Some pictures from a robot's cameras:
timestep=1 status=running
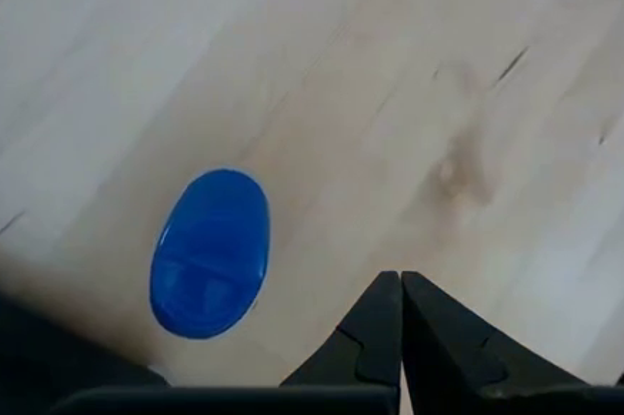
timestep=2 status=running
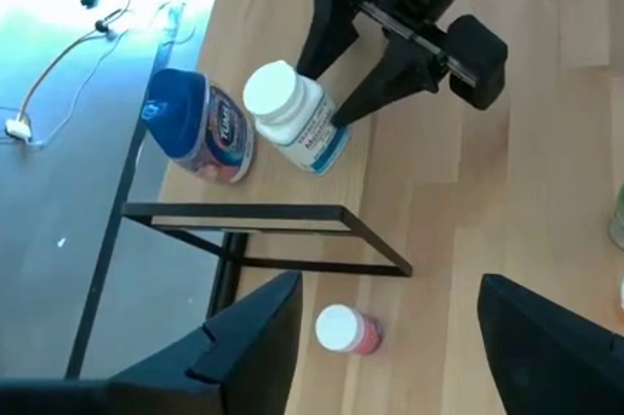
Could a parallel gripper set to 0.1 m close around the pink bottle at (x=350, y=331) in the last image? Yes
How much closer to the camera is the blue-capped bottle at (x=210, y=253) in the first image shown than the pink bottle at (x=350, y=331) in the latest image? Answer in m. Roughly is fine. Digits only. 0.19
